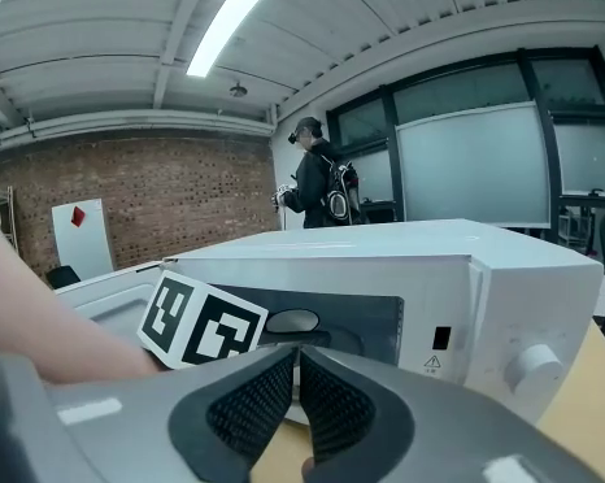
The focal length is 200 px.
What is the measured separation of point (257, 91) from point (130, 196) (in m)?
2.221

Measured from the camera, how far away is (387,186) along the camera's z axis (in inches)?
95.58

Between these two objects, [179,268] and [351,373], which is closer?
[351,373]

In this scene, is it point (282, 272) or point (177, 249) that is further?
point (177, 249)

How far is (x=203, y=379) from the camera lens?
0.062 metres

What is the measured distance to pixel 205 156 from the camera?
261.5 centimetres

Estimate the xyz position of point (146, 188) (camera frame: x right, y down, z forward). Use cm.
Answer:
(-199.0, -70.1, 208.3)

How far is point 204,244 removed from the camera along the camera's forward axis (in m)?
2.679

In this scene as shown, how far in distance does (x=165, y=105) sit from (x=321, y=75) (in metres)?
2.149

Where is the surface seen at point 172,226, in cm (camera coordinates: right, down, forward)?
(-174.7, -22.0, 234.6)

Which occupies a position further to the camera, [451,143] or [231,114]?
[231,114]

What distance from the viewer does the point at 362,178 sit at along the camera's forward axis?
2.675 m

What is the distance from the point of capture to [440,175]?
194.1cm

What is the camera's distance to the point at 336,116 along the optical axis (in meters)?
2.790

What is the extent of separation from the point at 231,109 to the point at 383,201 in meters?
2.679

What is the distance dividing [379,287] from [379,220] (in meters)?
2.620

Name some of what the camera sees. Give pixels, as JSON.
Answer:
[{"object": "control knob", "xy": [530, 365]}, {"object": "person", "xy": [320, 179]}]

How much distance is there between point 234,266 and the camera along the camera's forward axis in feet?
0.646
